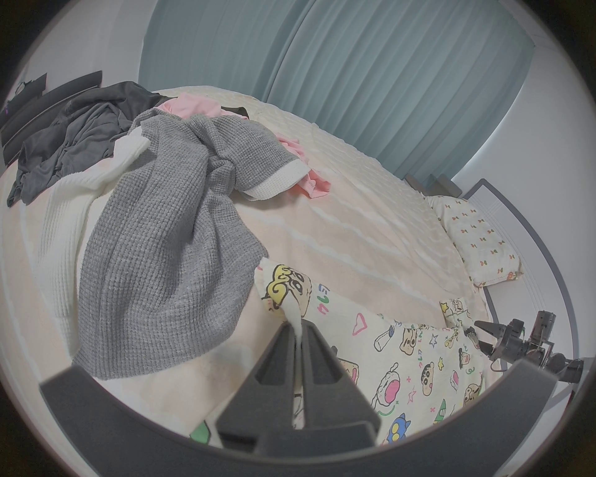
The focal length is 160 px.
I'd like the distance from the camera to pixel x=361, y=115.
94.1 cm.
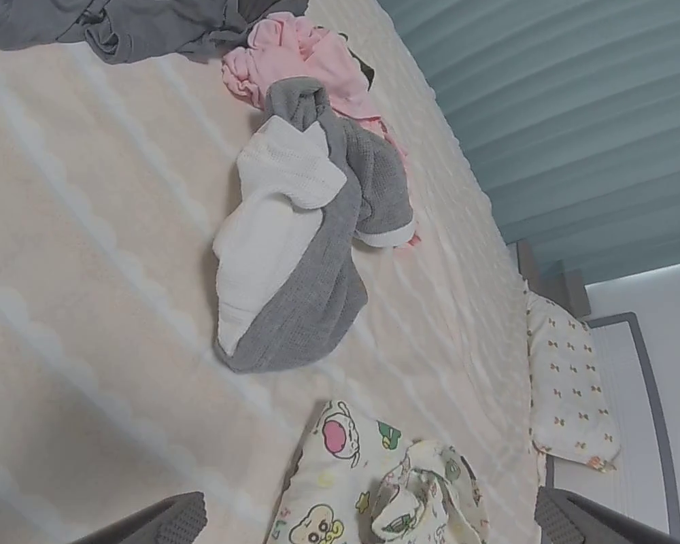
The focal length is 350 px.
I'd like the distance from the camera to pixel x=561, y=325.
120.4 cm.
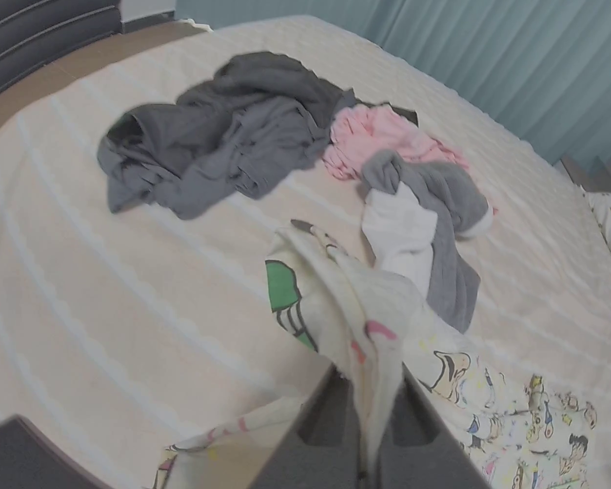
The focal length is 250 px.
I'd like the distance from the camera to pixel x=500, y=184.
52.4 cm.
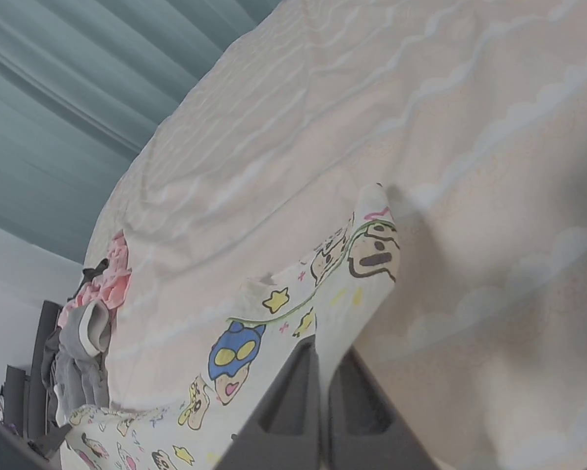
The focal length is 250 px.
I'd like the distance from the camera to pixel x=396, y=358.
12.4 cm.
